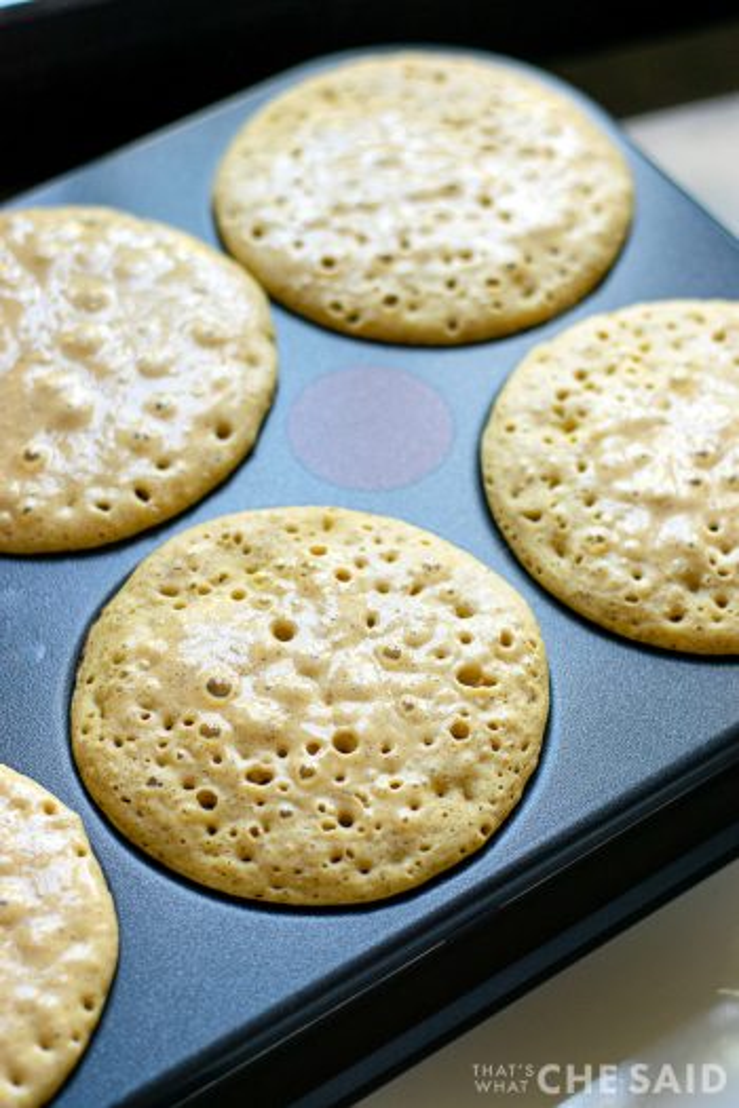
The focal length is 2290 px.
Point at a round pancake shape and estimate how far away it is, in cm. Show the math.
Position in the image: (309, 705)
Opposite edges: (72, 714), (545, 697)
Apparent size = √((545 − 72)² + (714 − 697)²) = 473 px
Physical size ≈ 9.5 cm
Depth = focal length × physical size ÷ apparent size = 2290 × 9.5 ÷ 473 = 46.0 cm
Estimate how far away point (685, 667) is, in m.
0.472
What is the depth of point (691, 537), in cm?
48.2
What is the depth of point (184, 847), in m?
0.445
